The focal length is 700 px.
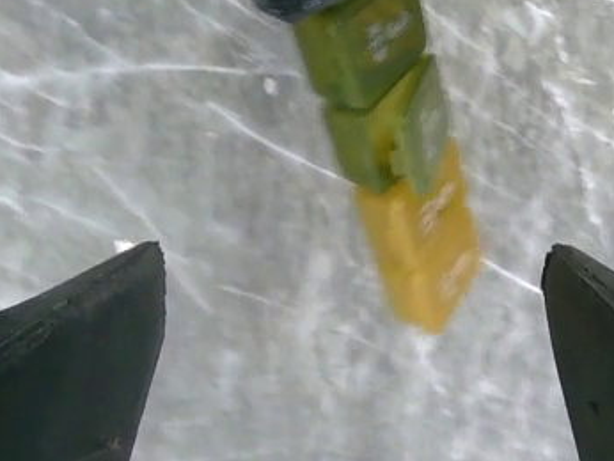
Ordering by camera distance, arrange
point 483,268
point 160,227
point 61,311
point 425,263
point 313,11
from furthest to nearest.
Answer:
point 483,268 > point 160,227 > point 425,263 > point 313,11 > point 61,311

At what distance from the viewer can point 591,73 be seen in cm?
41.1

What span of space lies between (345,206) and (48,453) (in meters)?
0.285

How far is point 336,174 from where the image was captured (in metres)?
0.375

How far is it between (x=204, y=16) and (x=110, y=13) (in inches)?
1.68

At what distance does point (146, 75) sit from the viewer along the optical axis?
0.335 m

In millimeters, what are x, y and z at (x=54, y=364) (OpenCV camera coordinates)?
(-36, 19, 106)

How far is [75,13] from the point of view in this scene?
32.0cm

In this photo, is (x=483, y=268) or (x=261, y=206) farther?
(x=483, y=268)

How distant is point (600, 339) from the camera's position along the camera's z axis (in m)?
0.111

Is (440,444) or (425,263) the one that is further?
(440,444)

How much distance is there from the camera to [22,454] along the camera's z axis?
0.321 feet

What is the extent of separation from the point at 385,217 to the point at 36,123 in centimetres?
19.1

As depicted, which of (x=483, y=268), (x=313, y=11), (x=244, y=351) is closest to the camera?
(x=313, y=11)

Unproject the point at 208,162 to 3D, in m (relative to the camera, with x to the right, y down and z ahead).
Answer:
(-0.048, -0.034, 0.353)

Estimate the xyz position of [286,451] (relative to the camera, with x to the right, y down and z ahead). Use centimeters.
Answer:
(-1.0, 12.2, 40.2)

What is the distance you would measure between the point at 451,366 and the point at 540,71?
185mm

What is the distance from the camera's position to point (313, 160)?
1.211 ft

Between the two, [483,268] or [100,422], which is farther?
[483,268]

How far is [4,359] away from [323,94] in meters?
0.122

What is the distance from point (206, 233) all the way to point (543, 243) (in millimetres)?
209

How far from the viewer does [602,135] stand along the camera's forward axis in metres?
0.424

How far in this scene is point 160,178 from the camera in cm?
34.8
